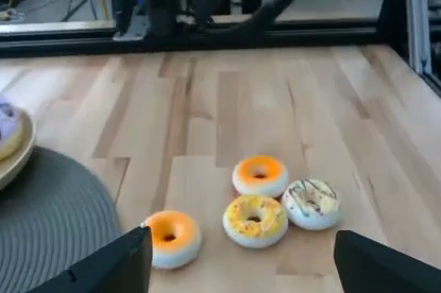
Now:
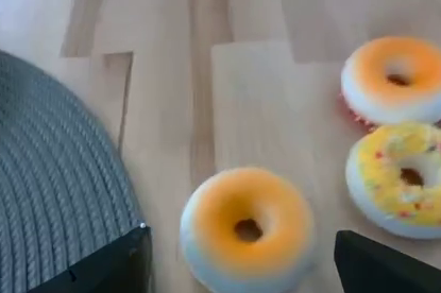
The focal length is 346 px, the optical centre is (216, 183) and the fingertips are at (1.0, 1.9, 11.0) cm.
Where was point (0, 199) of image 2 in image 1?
[49, 223]
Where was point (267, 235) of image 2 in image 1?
[176, 238]
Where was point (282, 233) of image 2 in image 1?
[181, 237]
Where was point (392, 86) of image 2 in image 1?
[253, 178]
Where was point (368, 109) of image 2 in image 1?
[241, 189]
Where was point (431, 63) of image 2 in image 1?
[274, 168]
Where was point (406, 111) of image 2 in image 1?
[258, 190]
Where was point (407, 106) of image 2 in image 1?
[258, 188]
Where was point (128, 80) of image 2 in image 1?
[125, 171]
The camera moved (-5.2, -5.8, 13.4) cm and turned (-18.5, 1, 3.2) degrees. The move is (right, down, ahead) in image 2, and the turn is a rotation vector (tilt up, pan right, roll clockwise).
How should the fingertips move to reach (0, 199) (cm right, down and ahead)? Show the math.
Match in image 1: (49, 223)
Lens distortion: small
With the camera's turn undone = (49, 223) rotated by (18.5, -1, -3.2) degrees = (39, 120)
Disparity in y = 120 - 199 = -79 px
Pixels from centre = 120 - 183 = -63 px
Depth = (focal length × move down - pixels from centre × move ahead) / disparity = (346 × (-5.8) - (-63) × 13.4) / (-79) = (-2006.8 - (-844.2)) / (-79) = -1162.6 / (-79) = 14.7 cm
Right of the camera ≈ -9.3 cm
Down from the camera ≈ 0.7 cm
Offset = (right, down, depth) - fingertips = (-9.3, 0.7, 14.7) - (1.0, 1.9, 11.0) = (-10.3, -1.2, 3.7) cm
Between the fingers? no
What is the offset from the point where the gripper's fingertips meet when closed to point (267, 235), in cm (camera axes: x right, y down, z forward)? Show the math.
Match in image 1: (176, 238)
Lens distortion: small
With the camera's turn undone = (176, 238) rotated by (18.5, -1, -3.2) degrees = (170, 128)
Disparity in y = 128 - 235 = -107 px
Pixels from centre = 128 - 183 = -55 px
Depth = (focal length × move down - pixels from centre × move ahead) / disparity = (346 × (-5.8) - (-55) × 13.4) / (-107) = (-2006.8 - (-737)) / (-107) = -1269.8 / (-107) = 11.9 cm
Right of the camera = (x - centre x) × depth / focal length = (267 - 216) × 11.9 / 346 = 1.8 cm
Down from the camera = (y - centre y) × depth / focal length = (235 - 183) × 11.9 / 346 = 1.8 cm
Offset = (right, down, depth) - fingertips = (1.8, 1.8, 11.9) - (1.0, 1.9, 11.0) = (0.8, -0.1, 0.9) cm
Between the fingers? maybe
